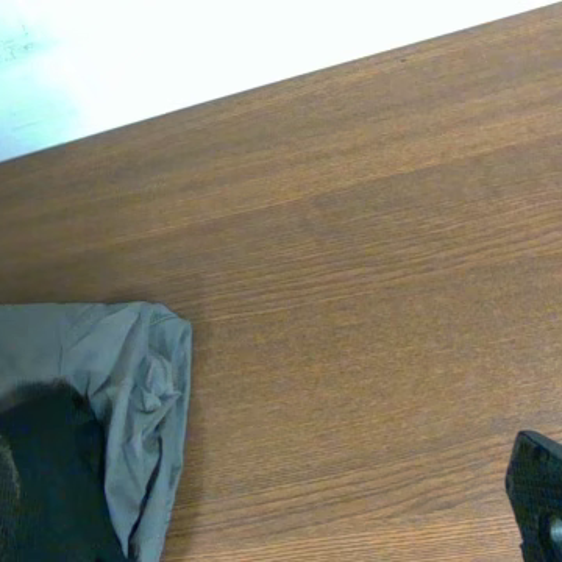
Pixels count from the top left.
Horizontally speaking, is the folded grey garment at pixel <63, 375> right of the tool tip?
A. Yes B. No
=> B.
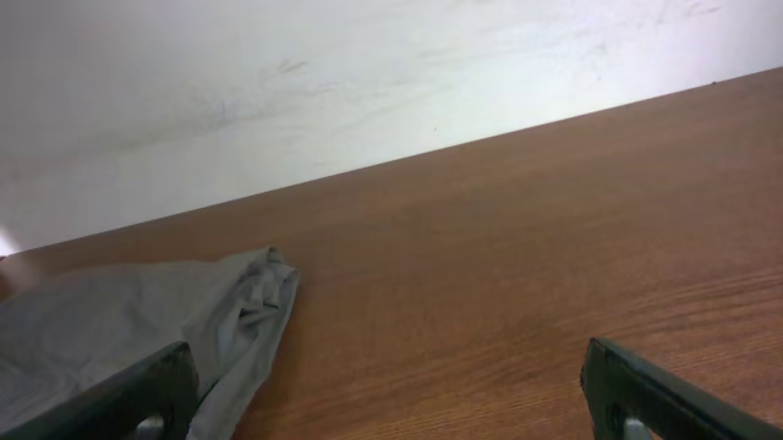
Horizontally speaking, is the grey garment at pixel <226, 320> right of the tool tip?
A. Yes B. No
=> B.
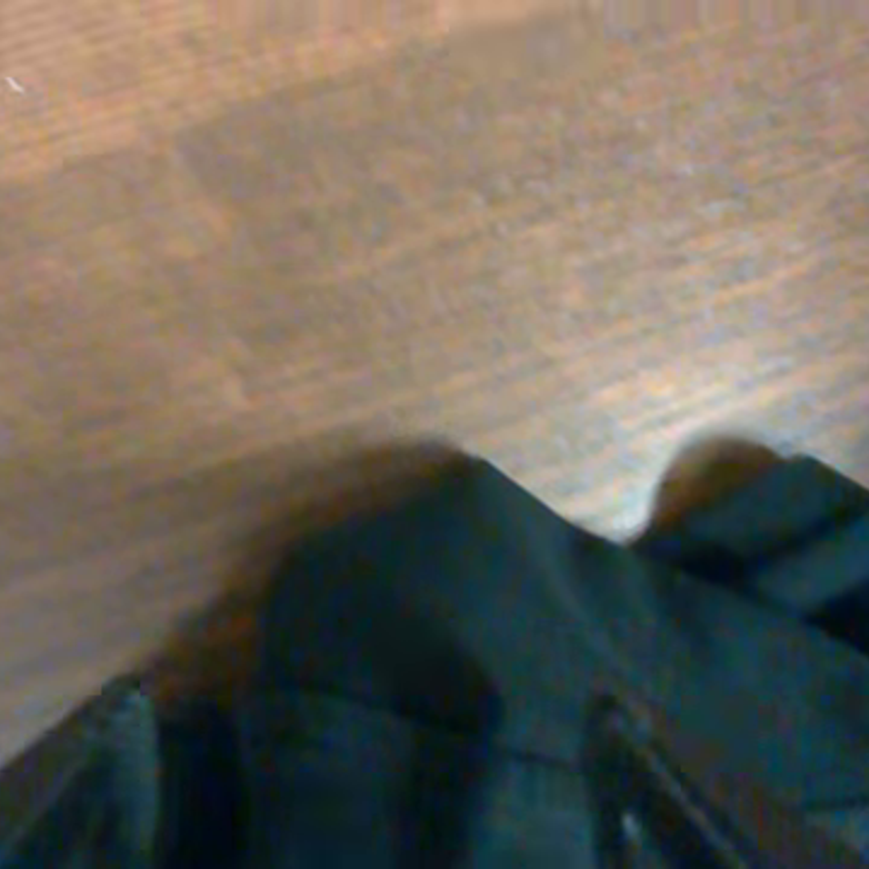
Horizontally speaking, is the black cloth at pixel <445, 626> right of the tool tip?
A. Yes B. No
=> A.
